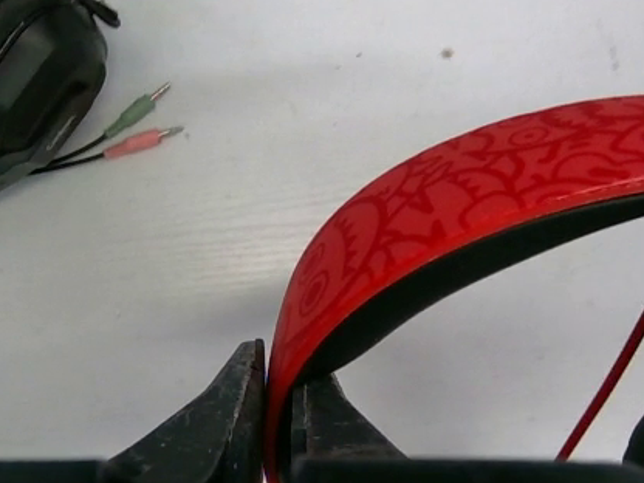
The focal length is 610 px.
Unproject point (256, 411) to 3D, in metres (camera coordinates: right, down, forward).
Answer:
(-0.011, 0.029, 0.104)

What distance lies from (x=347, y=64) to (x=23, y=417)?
0.28 metres

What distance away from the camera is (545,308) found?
1.253 ft

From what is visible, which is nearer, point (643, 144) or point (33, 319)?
point (643, 144)

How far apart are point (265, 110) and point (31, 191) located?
0.467ft

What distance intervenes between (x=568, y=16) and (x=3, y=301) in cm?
38.7

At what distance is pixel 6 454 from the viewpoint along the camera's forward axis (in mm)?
328

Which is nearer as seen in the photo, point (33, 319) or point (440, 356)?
point (33, 319)

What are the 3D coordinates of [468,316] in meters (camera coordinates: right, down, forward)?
(0.090, 0.047, 0.374)

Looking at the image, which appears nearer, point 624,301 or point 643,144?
point 643,144

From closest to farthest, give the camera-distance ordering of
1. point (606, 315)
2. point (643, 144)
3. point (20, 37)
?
point (643, 144) → point (20, 37) → point (606, 315)

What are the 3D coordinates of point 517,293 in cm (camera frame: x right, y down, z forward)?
(12.2, 3.3, 38.0)

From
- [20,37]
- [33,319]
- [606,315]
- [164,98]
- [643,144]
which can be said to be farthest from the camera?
[606,315]

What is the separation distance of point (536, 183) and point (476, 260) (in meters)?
0.01

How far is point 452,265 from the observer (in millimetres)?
96

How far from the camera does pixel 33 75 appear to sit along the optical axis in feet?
0.94

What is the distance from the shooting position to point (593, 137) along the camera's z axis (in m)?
0.10

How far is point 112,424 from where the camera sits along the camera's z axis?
338 mm

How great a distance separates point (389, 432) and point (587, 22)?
11.41 inches

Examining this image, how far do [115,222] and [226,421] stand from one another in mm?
281

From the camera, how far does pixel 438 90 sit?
0.39 meters

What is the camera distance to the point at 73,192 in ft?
1.14

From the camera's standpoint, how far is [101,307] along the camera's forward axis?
34.4 centimetres
